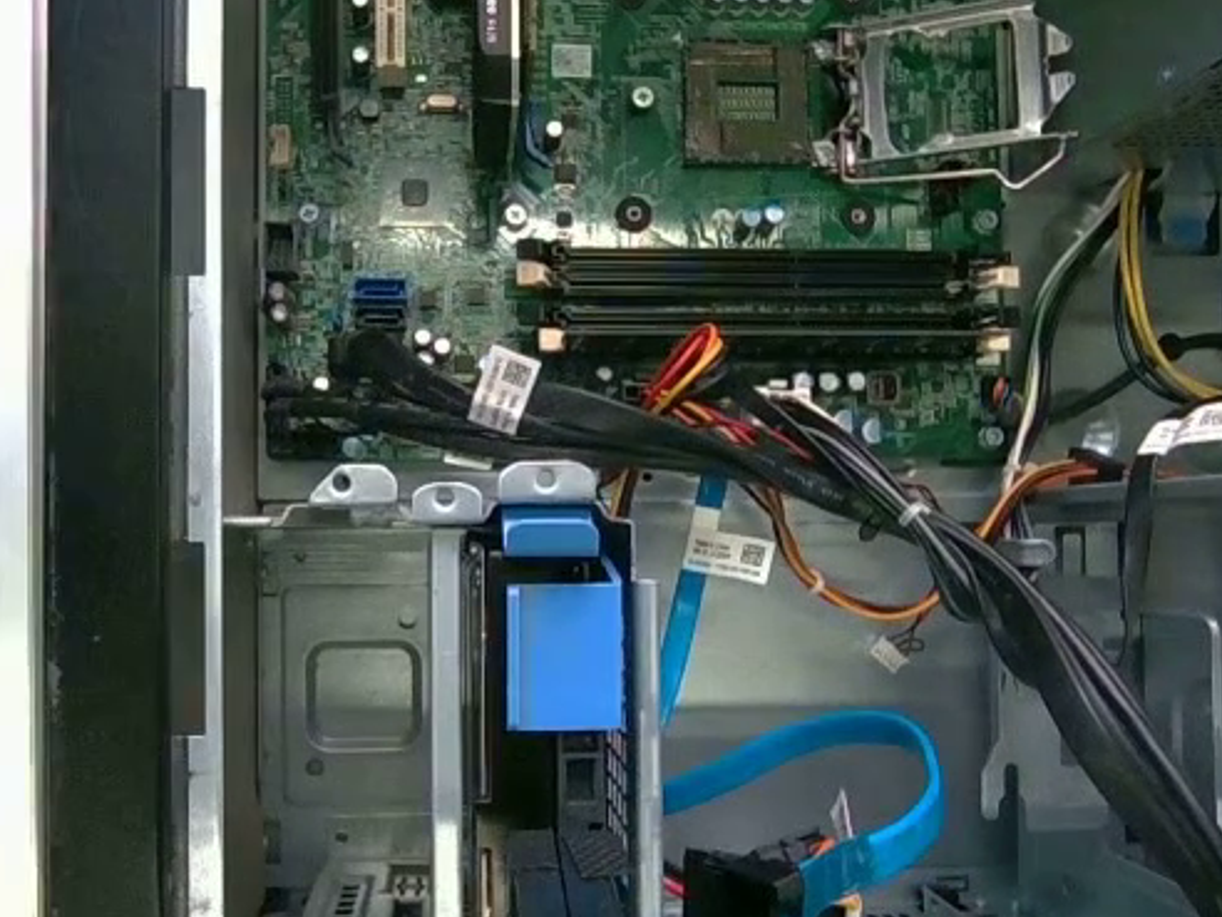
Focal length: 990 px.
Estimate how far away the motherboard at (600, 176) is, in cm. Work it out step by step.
Actual span ~ 23.0 cm
Edges: (267, 176), (989, 176)
Span in pixels = 989 - 267 = 722 px
Depth = focal length * actual span / span in pixels = 990 * 23.0 / 722 = 31.5 cm
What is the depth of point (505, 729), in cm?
18.0
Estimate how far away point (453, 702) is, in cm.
17.8
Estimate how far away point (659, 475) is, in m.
0.33
